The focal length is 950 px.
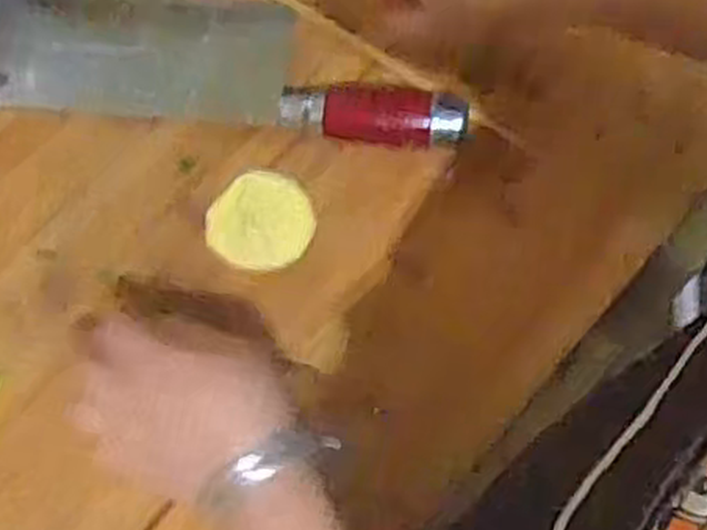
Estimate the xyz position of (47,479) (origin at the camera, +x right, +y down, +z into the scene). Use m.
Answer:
(-0.160, 0.112, 0.492)

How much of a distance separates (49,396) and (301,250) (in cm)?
15.9

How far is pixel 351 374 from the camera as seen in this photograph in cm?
51.5

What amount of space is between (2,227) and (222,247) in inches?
5.12

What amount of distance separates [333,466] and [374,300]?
0.425 feet

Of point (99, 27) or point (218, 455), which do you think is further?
point (99, 27)

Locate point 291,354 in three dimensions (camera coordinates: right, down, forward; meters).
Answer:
(-0.034, 0.049, 0.516)

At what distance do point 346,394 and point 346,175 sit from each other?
0.128 m

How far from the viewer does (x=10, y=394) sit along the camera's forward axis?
50.5 centimetres

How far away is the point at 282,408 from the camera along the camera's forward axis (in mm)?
427

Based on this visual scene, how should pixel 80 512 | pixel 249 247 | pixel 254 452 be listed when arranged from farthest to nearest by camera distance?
pixel 249 247 → pixel 80 512 → pixel 254 452

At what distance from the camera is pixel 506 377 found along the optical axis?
0.518 metres

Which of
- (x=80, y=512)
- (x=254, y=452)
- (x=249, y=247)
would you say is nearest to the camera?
(x=254, y=452)

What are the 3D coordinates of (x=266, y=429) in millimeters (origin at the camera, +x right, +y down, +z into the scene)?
(-39, 73, 418)

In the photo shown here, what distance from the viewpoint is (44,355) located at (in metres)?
0.514

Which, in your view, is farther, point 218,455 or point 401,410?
point 401,410

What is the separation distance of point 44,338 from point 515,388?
259 mm

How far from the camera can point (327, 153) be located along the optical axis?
55.6 centimetres

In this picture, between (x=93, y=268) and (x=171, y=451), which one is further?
(x=93, y=268)

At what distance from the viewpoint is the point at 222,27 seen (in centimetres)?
59.4

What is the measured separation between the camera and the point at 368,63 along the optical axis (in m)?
0.584

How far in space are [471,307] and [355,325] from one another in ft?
0.215

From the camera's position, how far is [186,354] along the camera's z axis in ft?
1.435
